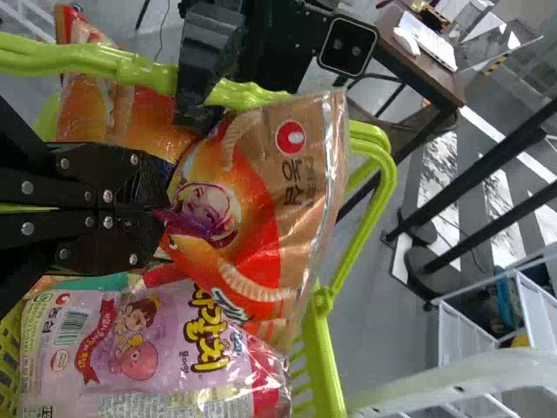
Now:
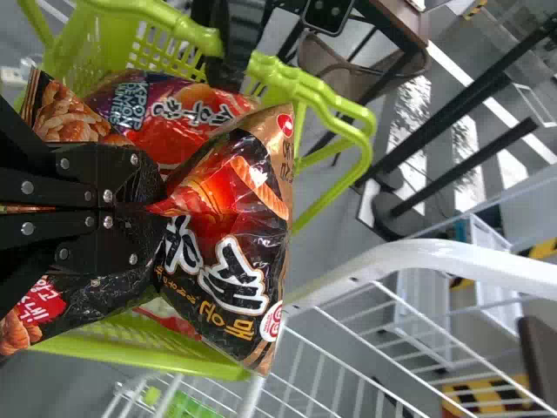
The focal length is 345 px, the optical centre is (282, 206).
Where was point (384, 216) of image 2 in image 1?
[418, 272]
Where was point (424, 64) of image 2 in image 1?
[454, 122]
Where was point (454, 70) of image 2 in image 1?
[479, 123]
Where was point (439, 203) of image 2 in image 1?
[476, 258]
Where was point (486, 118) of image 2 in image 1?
[518, 169]
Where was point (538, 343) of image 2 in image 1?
out of view
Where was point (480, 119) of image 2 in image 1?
[512, 170]
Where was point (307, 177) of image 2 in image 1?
[338, 231]
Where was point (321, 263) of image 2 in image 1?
[355, 323]
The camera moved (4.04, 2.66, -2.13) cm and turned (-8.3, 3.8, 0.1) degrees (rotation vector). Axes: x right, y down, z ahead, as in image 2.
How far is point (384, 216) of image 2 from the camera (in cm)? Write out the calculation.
Same point in image 1: (418, 272)
Lens distortion: small
With the camera's turn undone = (418, 272) rotated by (8.3, -3.8, -0.1) degrees = (390, 220)
Shift in x = 390 - 384 = 6 px, too small to triangulate
Depth by eye ≈ 202.0 cm
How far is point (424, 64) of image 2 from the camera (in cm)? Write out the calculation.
Same point in image 1: (454, 122)
Lens distortion: small
With the camera's turn undone = (454, 122) rotated by (8.3, -3.8, -0.1) degrees = (433, 70)
Shift in x = 433 - 424 = 9 px, too small to triangulate
Depth by eye ≈ 151.4 cm
